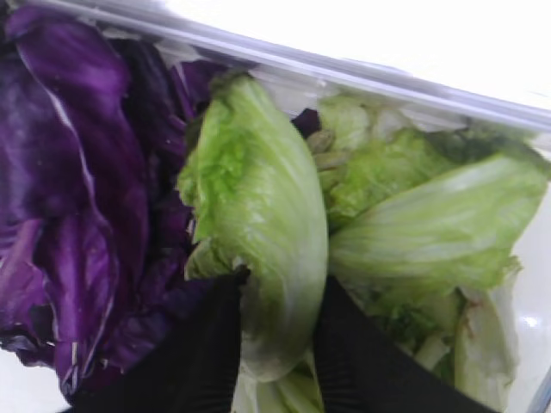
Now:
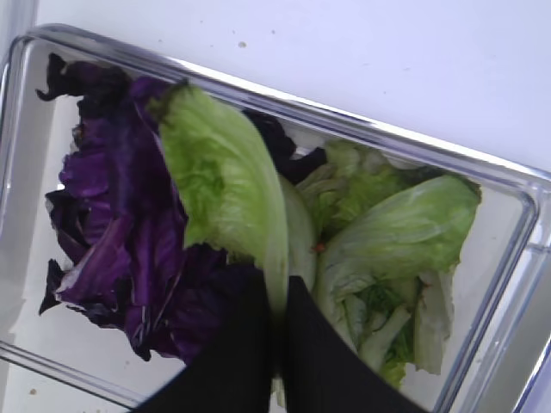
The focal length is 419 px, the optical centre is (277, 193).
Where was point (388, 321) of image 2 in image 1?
[416, 356]
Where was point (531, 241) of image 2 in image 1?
out of view
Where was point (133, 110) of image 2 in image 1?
[22, 61]
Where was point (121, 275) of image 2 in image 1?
[39, 301]
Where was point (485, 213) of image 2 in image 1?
[550, 194]
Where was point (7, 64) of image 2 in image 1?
out of view
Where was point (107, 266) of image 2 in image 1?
[19, 288]
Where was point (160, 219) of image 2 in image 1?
[86, 221]
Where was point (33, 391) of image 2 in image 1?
out of view
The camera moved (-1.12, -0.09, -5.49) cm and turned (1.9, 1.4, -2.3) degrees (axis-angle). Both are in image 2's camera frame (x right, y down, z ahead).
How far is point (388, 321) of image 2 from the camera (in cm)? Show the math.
Match in image 1: (416, 356)
Lens distortion: small
Corrected for the turn = (416, 356) rotated by (-1.9, -1.4, 2.3) degrees = (400, 376)
Parallax in y = 376 - 321 = 55 px
Pixels from centre = 376 - 193 = 183 px
Depth = (focal length * move down - pixels from centre * move ahead) / parallax = (419 * (-0.09) - 183 * (-5.49)) / 55 = (-37.71 - (-1004.67)) / 55 = 966.96 / 55 = 17.6 cm
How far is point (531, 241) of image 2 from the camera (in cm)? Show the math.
Match in image 1: out of view, so can't triangulate
Depth ≈ 18.8 cm
